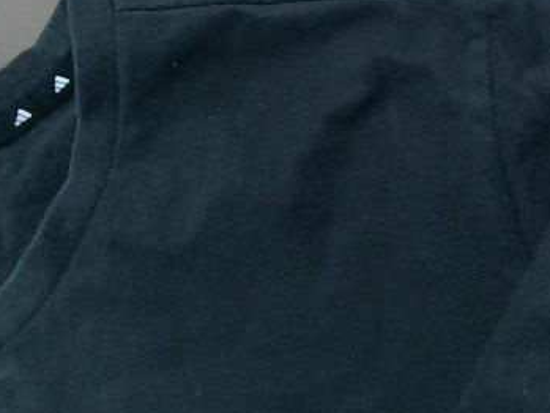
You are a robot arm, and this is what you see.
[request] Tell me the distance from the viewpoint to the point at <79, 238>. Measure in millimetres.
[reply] The camera is 254 mm from the point at <79, 238>.
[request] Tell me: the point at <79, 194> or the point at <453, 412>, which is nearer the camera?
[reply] The point at <453, 412> sits closer.
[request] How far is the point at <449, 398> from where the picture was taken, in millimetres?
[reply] It's roughly 216 mm from the lens.
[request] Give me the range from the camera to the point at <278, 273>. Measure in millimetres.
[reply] Depth: 237 mm.
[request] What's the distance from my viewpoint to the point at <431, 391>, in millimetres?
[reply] 218 mm or so.
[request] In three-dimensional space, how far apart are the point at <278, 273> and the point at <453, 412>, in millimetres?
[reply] Estimated: 68 mm.
